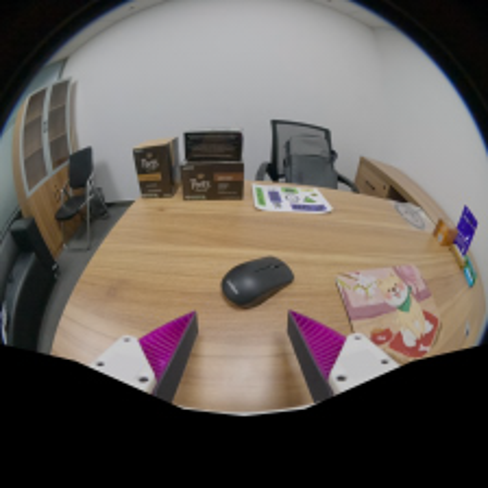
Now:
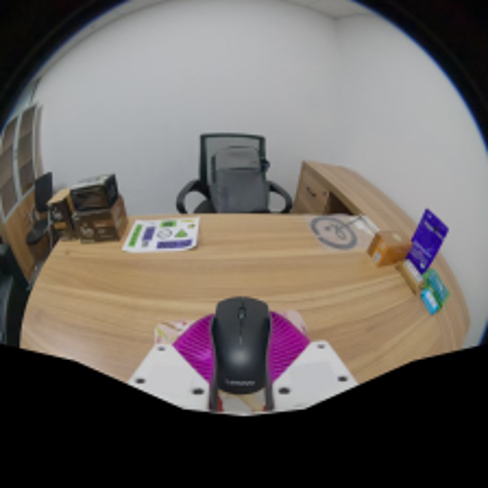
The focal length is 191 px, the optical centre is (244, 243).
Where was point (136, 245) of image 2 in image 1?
[267, 205]
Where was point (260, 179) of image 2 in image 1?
[329, 168]
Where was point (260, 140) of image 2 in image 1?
[325, 132]
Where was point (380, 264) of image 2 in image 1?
[441, 243]
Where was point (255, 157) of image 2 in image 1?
[325, 147]
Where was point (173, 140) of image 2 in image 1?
[234, 124]
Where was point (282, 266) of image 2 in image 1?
[394, 235]
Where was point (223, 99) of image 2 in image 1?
[284, 89]
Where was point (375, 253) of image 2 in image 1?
[438, 235]
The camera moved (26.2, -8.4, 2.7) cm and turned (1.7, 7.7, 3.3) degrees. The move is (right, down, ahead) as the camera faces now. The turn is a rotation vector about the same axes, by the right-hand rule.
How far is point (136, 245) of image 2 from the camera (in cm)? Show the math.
Match in image 1: (267, 205)
Lens distortion: too large to triangulate
Estimated depth ≈ 42.6 cm
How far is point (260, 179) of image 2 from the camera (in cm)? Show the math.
Match in image 1: (329, 168)
Lens distortion: too large to triangulate
Estimated depth ≈ 106.3 cm
